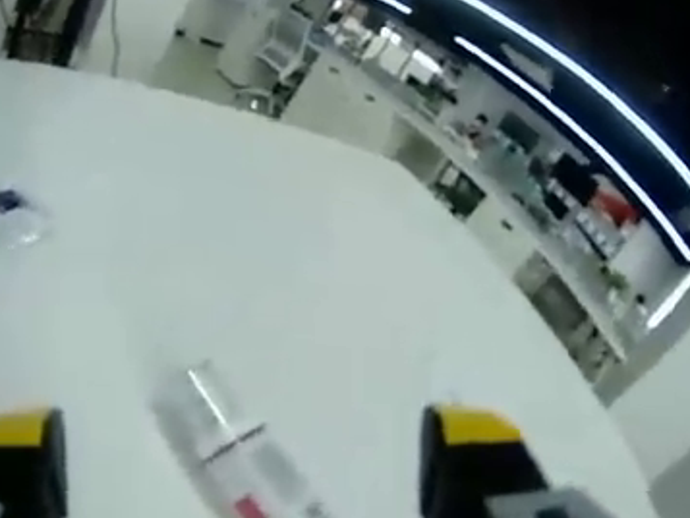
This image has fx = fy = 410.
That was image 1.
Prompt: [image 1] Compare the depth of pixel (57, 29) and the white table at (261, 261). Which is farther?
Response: pixel (57, 29)

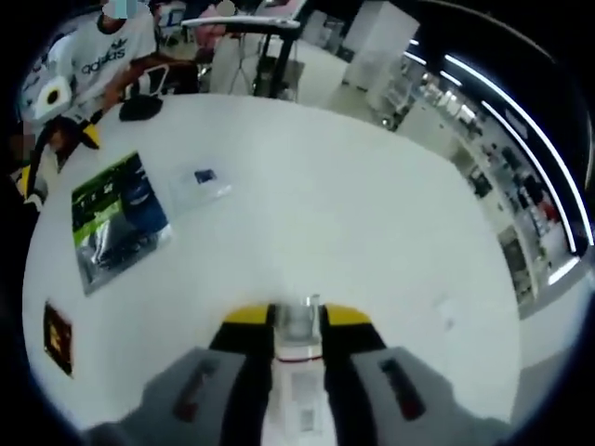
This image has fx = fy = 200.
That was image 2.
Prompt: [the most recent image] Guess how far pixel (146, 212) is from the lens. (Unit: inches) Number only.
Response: 6.0

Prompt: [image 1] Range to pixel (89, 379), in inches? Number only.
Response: 6.0

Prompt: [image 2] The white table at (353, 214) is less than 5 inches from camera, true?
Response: Nope

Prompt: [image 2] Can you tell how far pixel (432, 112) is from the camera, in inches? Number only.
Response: 67.3

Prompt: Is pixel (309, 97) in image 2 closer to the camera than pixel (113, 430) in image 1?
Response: Nope

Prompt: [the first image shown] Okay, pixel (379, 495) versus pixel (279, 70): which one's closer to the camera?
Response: pixel (379, 495)

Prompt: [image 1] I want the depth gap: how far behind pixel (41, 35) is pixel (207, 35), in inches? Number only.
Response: 86.5

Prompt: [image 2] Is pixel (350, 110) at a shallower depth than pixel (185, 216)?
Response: Nope

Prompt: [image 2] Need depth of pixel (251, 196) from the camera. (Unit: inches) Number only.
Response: 8.1

